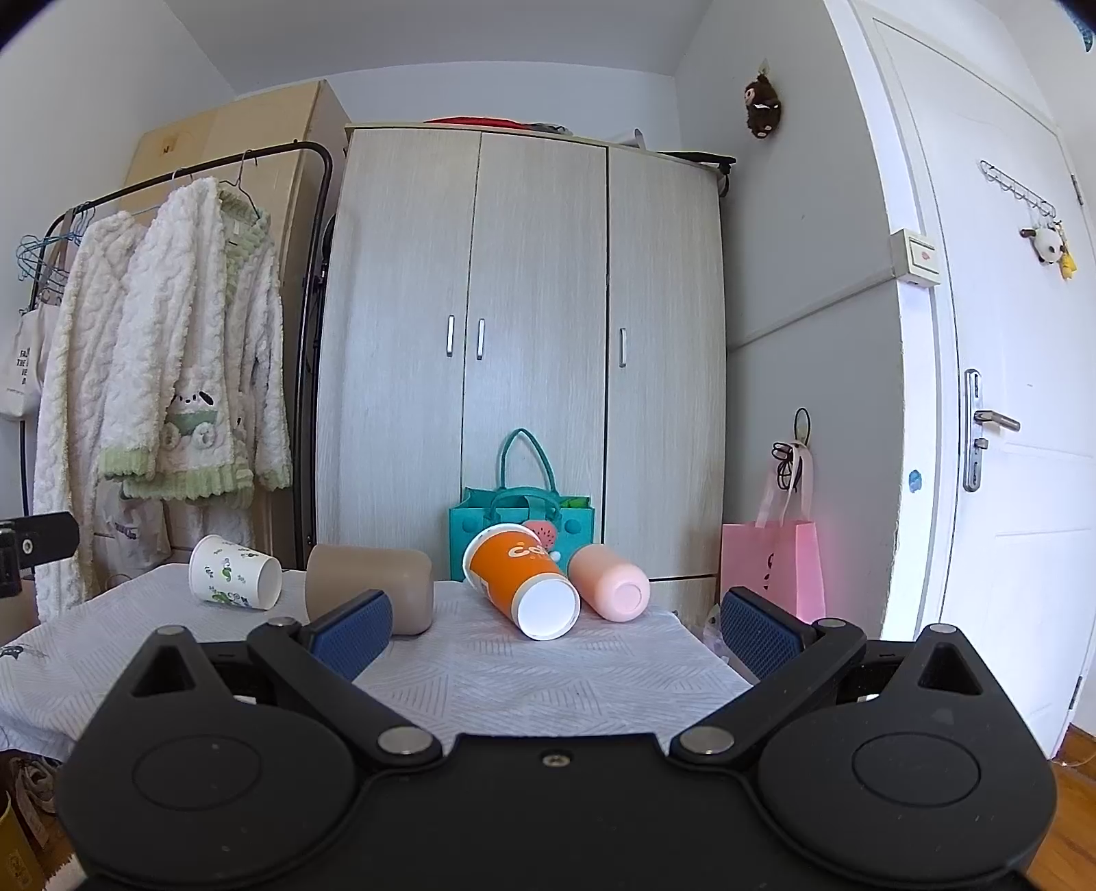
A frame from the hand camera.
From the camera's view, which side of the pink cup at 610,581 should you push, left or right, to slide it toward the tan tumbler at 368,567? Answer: Right.
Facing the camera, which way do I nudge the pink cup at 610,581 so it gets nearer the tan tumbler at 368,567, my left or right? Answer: Right.
